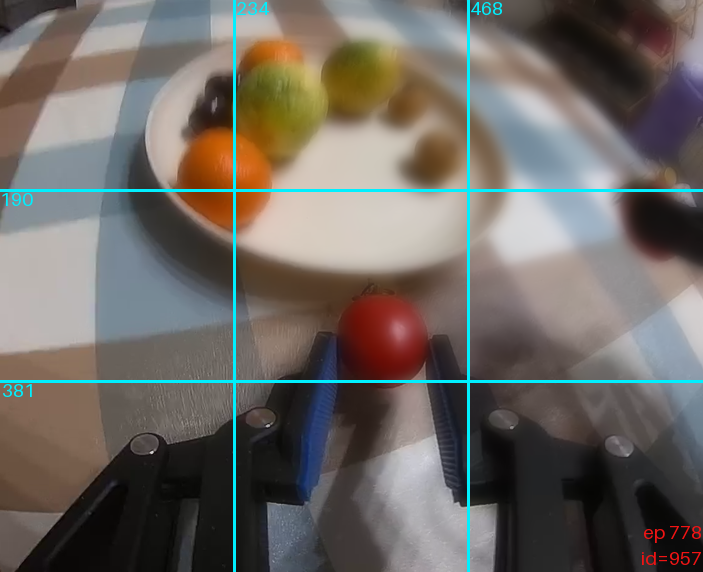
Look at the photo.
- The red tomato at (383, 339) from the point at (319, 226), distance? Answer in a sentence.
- Going straight from the red tomato at (383, 339) to the point at (319, 226) covers 0.081 m.
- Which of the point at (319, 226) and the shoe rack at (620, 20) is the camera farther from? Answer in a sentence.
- Of the point at (319, 226) and the shoe rack at (620, 20), the camera is farther from the shoe rack at (620, 20).
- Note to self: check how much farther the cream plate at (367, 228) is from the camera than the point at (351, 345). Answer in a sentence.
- In this image, the cream plate at (367, 228) is behind the point at (351, 345) by roughly 0.066 m.
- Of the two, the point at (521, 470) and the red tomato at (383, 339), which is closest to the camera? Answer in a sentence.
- The point at (521, 470) and the red tomato at (383, 339) differ in depth, and the closer of them is the point at (521, 470).
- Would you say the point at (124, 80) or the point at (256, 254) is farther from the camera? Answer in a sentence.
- Of the point at (124, 80) and the point at (256, 254), the camera is farther from the point at (124, 80).
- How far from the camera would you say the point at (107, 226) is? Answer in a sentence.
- From where the picture was taken, the point at (107, 226) is about 0.156 m away.
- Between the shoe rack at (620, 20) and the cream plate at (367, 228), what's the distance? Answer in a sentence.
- The vector from the shoe rack at (620, 20) to the cream plate at (367, 228) has a length of 1.728 m.
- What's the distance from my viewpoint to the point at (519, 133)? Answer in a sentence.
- The range from the camera to the point at (519, 133) is 0.281 m.
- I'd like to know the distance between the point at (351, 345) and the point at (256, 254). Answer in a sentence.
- Measured in 3D, the distance from the point at (351, 345) to the point at (256, 254) is 0.049 m.
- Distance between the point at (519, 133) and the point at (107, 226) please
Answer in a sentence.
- Taking depth into account, the point at (519, 133) and the point at (107, 226) are 0.301 m apart.
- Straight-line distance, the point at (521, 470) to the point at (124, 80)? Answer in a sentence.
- As the crow flies, the point at (521, 470) to the point at (124, 80) is 0.311 m.
